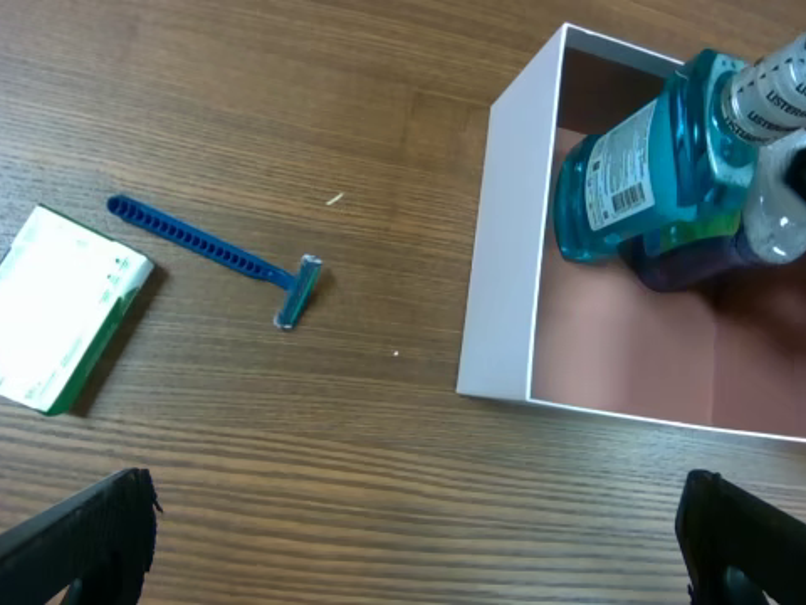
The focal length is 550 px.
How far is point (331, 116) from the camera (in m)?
0.330
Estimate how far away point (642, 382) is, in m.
0.361
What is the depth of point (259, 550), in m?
0.289
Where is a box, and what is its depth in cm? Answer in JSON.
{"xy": [27, 341], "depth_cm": 25.1}
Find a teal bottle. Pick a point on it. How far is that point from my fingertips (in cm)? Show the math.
Where the fingertips would meet: pixel (412, 496), depth ≈ 9.5 cm
Teal bottle: pixel (659, 173), depth ≈ 25.9 cm
Ahead = object depth - fingertip depth = 25.9 - 9.5 = 16.4 cm
Right of the fingertips ≈ 11.6 cm
Down from the fingertips ≈ -9.6 cm
Straight-line distance = √(ahead² + right² + down²) = √(16.4² + 11.6² + (-9.6)²) = 22.3 cm
